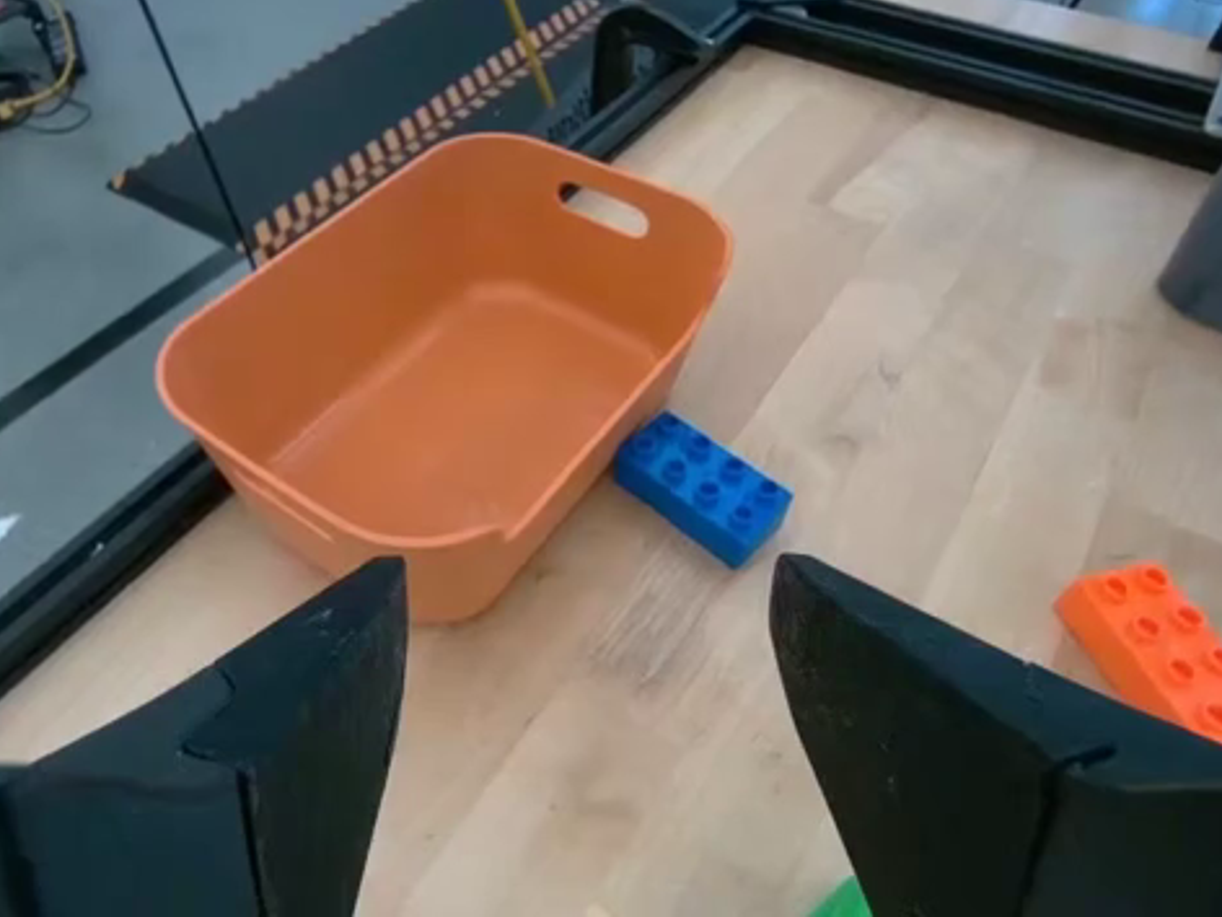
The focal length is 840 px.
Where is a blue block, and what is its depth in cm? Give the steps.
Location: (702, 488)
Edge pixels: (674, 522), (725, 451)
Size in pixels = sqrt((725 - 674)^2 + (522 - 451)^2) = 87 px
Actual size ≈ 3.5 cm
Distance from the camera = focal length * actual size / size in pixels = 840 * 3.5 / 87 = 33.8 cm
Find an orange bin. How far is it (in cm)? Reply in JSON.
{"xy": [410, 384], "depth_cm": 38.8}
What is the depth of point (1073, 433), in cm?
36.3
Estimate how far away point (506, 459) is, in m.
0.361
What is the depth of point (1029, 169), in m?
0.489
